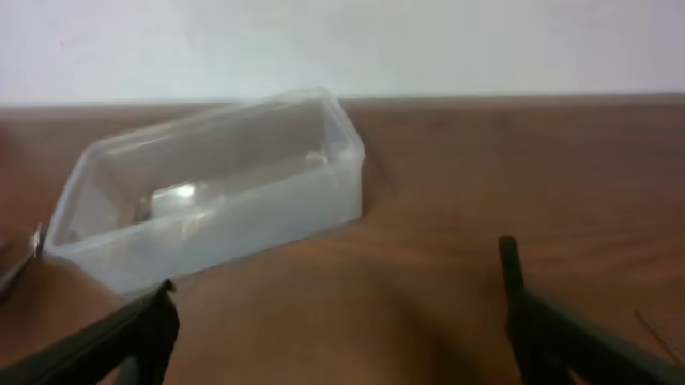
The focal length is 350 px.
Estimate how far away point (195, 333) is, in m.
0.341
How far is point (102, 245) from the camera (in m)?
0.315
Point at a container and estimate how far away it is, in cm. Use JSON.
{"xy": [217, 185], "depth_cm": 49.5}
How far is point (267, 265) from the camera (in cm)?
39.0
